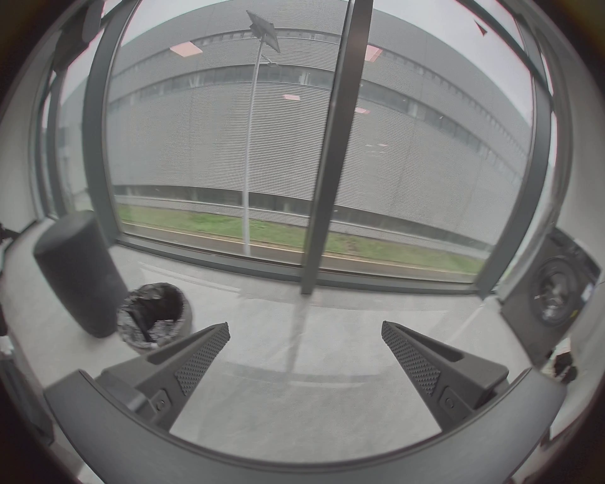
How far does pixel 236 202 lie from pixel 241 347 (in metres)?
0.630

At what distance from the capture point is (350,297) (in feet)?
2.697

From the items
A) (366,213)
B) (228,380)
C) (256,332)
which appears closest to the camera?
(228,380)

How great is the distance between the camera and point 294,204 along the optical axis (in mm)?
744

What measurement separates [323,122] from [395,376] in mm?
1034

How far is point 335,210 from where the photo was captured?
753 mm

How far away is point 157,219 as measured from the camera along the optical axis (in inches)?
32.11

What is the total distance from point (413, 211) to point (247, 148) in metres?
0.840

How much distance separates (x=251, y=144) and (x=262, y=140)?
51 mm

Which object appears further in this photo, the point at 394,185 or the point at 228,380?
the point at 394,185

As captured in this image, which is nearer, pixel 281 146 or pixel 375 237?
pixel 281 146

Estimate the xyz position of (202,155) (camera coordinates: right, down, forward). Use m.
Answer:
(-0.462, -0.407, 0.631)

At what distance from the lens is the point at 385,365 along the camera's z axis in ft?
1.679

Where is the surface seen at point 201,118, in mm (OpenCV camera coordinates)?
(-448, -555, 547)

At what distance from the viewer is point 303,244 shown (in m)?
0.849

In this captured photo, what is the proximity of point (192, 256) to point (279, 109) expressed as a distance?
876mm

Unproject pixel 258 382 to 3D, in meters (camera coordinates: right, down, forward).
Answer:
(-0.145, 0.460, 0.433)

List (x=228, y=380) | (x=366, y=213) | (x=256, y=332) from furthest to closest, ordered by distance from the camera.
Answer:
1. (x=366, y=213)
2. (x=256, y=332)
3. (x=228, y=380)

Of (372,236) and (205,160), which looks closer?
(205,160)

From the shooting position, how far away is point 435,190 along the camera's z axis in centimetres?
66.0

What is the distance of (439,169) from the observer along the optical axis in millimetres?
605

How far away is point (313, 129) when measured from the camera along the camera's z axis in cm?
57.7

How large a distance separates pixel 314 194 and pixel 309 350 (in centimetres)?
62.9
